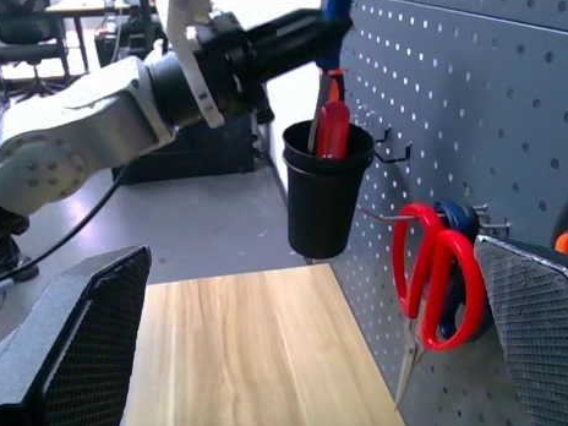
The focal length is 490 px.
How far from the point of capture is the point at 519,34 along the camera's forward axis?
262 mm

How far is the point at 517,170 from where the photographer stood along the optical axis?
27.4 centimetres

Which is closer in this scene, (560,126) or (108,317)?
(108,317)

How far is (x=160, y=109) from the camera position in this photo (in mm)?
317

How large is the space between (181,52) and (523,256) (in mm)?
256

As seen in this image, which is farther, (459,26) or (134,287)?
(459,26)

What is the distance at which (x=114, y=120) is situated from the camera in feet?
1.000

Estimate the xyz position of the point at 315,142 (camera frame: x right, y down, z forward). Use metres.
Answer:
(0.025, -0.057, 0.389)

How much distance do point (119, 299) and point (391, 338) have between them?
18.25 inches

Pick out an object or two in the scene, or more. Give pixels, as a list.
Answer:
- black cup [325,201]

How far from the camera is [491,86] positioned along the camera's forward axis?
28.9 cm

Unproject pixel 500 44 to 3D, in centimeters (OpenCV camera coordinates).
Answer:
(12.3, -9.6, 27.8)

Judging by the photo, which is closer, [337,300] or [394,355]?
[394,355]

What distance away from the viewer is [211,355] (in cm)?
55.9

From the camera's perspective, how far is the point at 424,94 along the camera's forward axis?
1.214 feet

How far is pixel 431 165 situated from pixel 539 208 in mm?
118

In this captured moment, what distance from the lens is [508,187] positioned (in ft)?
0.927

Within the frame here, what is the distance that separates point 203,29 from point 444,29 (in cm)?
16.3
